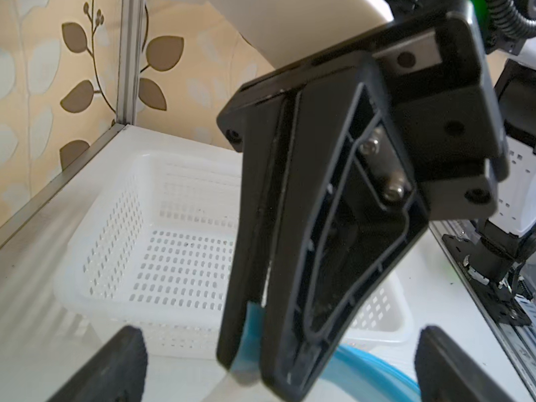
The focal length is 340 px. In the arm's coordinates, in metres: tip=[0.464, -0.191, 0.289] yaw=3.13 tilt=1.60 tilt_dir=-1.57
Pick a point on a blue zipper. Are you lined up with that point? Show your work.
Blue zipper: at (252, 321)
Going straight down, the gripper lands at: (280, 347)
Gap right in the picture ≈ -0.010 m
Gap up in the picture ≈ -0.002 m
Picture right, in the arm's axes = (cos(yaw), sin(yaw)) = (cos(3.13), sin(3.13)) = (-1.000, 0.012)
Picture up, in the arm's axes = (-sin(yaw), cos(yaw)) = (-0.012, -1.000)
Move = gap right · picture right + gap up · picture up = -0.010 · (-1.000, 0.012) + (-0.002) · (-0.012, -1.000) = (0.010, 0.002) m
Goal = tip + move = (0.464, -0.191) + (0.010, 0.002) = (0.474, -0.189) m
Distance to move = √(0.010² + 0.002²) = 0.010 m
Lined up (within 0.02 m)? 0.010 < 0.02, so yes
